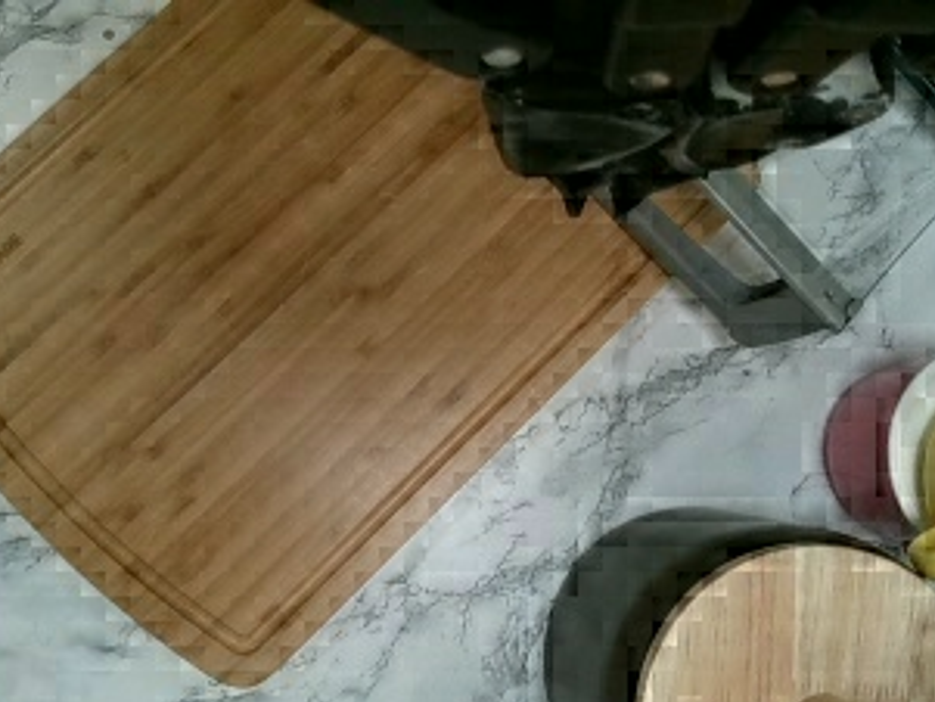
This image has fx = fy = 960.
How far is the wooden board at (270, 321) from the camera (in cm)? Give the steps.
True span ≈ 29.4 cm
Edge pixels: (56, 107), (447, 498)
Span in the image = sqrt((447 - 56)^2 + (498 - 107)^2) = 553 px
Depth = focal length * true span / span in the image = 960 * 29.4 / 553 = 51.0 cm
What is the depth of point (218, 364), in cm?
50.3
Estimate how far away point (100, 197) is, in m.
0.51
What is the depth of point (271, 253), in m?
0.51
